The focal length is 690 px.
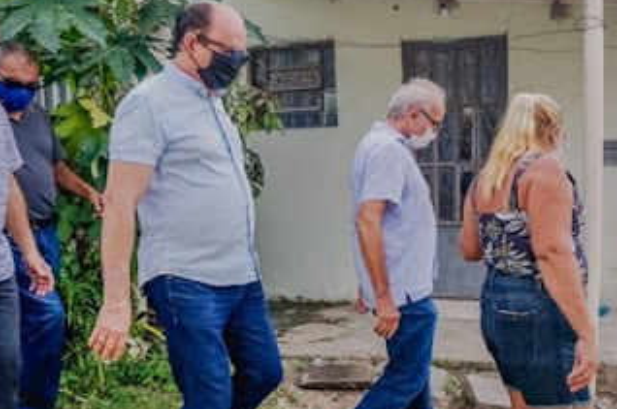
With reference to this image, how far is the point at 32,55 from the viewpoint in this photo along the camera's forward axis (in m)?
3.19

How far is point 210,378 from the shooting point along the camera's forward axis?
83.8 inches

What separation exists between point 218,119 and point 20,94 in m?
1.25

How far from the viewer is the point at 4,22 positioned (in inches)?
123

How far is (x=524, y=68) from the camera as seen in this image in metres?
5.44

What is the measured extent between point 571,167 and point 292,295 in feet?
8.73

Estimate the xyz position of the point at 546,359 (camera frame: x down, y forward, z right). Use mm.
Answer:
(500, 2138, 765)

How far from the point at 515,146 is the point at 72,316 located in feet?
8.23

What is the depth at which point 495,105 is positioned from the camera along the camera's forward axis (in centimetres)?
558

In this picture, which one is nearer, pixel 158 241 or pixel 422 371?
pixel 158 241

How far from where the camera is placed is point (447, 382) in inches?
151

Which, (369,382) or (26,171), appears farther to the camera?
(369,382)

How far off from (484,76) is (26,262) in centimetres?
401

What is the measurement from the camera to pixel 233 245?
7.22 feet

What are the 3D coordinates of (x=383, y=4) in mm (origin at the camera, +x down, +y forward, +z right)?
(-1656, 5763, 631)

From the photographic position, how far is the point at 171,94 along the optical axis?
216 cm

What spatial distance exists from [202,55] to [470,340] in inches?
118

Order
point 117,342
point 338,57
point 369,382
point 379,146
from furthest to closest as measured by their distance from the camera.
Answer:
1. point 338,57
2. point 369,382
3. point 379,146
4. point 117,342

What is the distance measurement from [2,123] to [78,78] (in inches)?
44.4

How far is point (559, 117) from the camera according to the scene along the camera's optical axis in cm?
228

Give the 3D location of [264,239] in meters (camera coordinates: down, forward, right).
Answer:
(0.32, 6.28, -0.38)

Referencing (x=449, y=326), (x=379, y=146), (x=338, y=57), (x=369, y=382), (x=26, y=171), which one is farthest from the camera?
(x=338, y=57)

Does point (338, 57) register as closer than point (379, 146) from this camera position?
No
